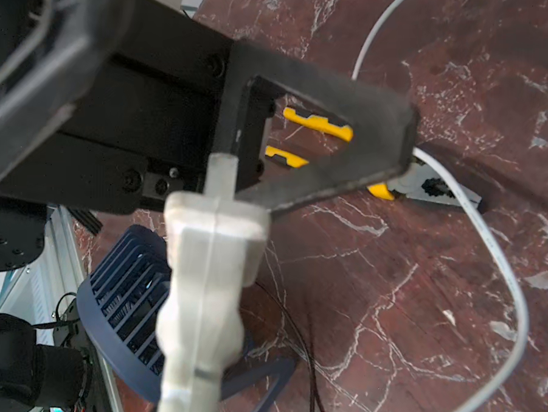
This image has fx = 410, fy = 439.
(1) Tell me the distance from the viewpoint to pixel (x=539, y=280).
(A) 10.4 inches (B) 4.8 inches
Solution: (A) 10.4 inches
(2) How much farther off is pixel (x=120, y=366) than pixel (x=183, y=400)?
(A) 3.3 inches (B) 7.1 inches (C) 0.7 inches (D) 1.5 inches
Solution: (B) 7.1 inches
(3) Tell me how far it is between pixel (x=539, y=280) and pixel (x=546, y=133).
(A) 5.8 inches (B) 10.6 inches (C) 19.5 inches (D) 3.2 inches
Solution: (D) 3.2 inches
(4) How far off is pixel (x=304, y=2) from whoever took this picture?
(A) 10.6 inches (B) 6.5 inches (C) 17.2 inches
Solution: (C) 17.2 inches
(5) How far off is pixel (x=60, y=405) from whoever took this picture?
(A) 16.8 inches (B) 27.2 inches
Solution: (A) 16.8 inches
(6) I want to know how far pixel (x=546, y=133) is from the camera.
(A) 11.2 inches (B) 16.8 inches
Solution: (A) 11.2 inches
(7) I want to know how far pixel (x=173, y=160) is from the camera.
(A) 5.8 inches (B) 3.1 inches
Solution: (A) 5.8 inches
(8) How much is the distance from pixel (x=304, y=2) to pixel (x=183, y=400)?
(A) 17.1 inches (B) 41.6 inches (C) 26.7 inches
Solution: (A) 17.1 inches
